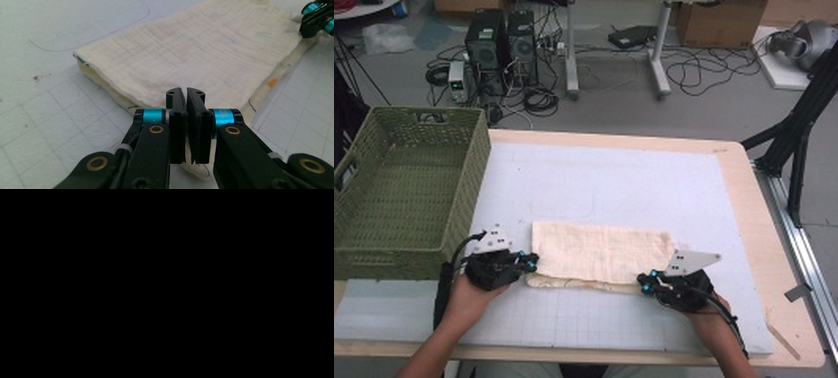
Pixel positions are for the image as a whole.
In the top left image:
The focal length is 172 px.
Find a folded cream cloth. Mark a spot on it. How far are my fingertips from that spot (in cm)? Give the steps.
Where the fingertips would meet: at (181, 106), depth: about 11.4 cm
Folded cream cloth: at (204, 51), depth: about 19.3 cm
Ahead = object depth - fingertip depth = 19.3 - 11.4 = 7.9 cm
Right of the fingertips: about 3.3 cm
Down from the fingertips: about -5.6 cm
Total distance = sqrt(ahead^2 + right^2 + down^2) = sqrt(7.9^2 + 3.3^2 + (-5.6)^2) = 10.2 cm
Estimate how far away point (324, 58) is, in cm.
22.0
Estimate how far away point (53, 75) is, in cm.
14.6
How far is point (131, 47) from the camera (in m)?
0.18
